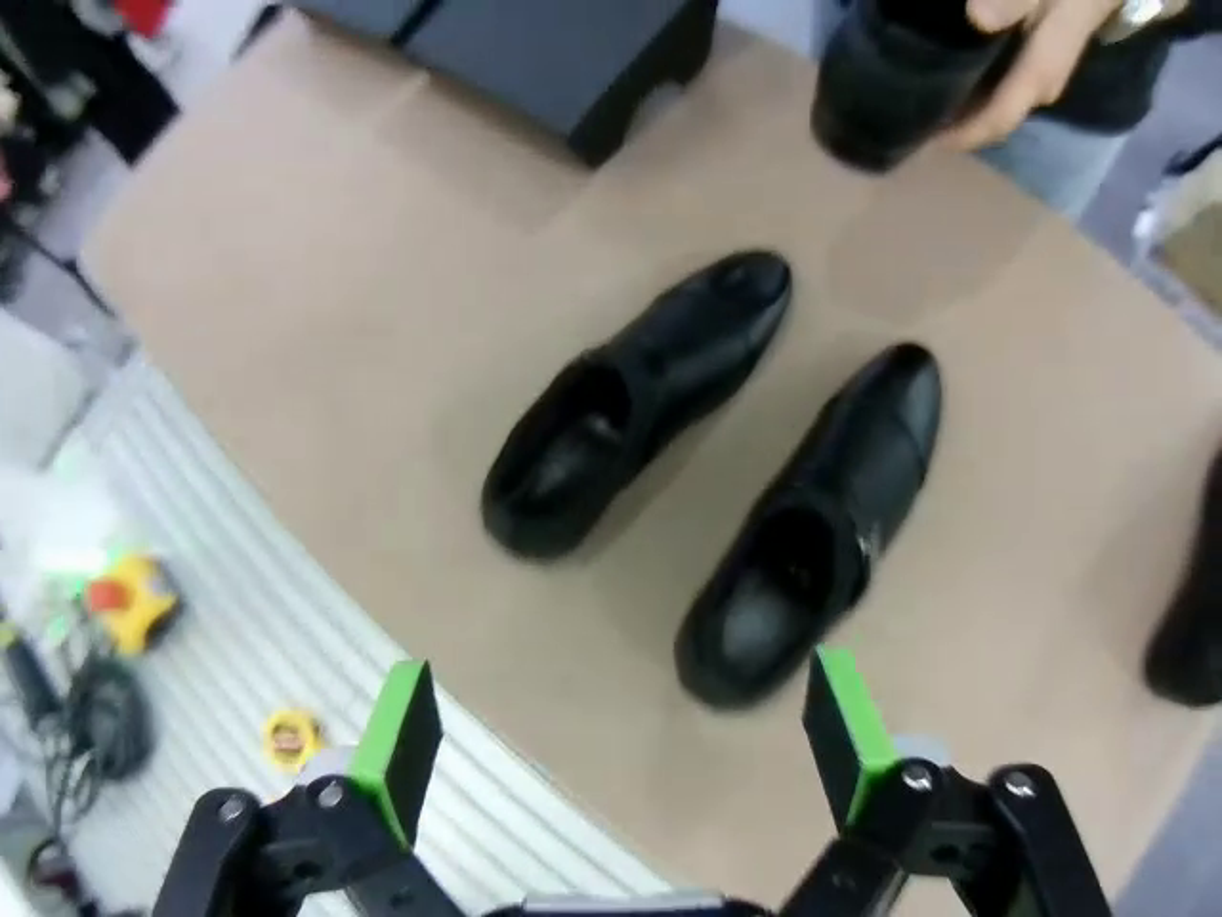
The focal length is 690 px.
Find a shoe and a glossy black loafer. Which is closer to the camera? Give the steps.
Shoe: pixel (613, 409), depth ~ 41.8 cm
Glossy black loafer: pixel (1186, 648), depth ~ 34.7 cm
Compare the depths: 34.7 < 41.8
Closer to the camera: glossy black loafer
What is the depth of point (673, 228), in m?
0.514
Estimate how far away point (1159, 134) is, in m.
1.401
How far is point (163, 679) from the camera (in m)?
0.623
